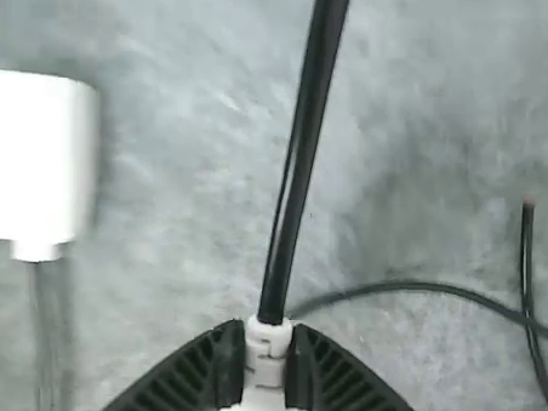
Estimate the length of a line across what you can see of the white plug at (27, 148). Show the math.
Actual size ≈ 6.1 cm
Opposite edges: (27, 73), (27, 261)
Size in pixels = 261 − 73 = 188 px
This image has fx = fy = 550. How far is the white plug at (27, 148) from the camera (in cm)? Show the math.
Depth = focal length × actual size ÷ size in pixels = 550 × 6.1 ÷ 188 = 17.8 cm
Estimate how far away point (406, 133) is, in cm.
18.3
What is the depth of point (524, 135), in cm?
18.1
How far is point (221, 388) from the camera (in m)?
0.11
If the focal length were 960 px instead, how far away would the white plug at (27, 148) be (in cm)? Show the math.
Depth = focal length × actual size ÷ size in pixels = 960 × 6.1 ÷ 188 = 31.1 cm
